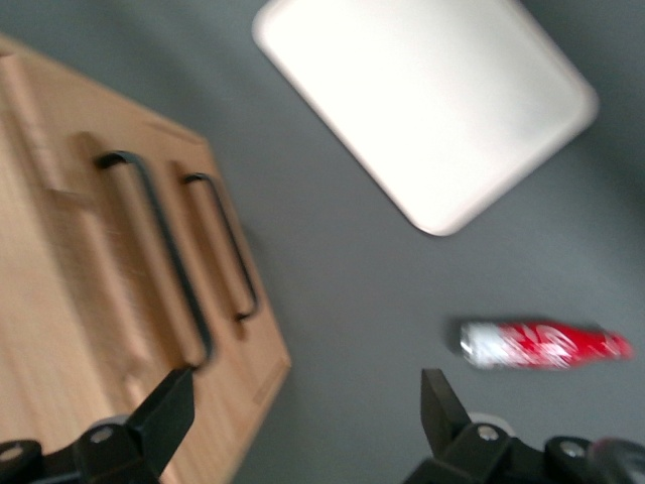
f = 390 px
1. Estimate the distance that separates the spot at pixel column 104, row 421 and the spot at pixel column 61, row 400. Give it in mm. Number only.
139
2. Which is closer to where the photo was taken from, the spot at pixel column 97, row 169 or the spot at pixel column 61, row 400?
spot at pixel column 61, row 400
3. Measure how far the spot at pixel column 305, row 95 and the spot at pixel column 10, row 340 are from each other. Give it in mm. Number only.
428
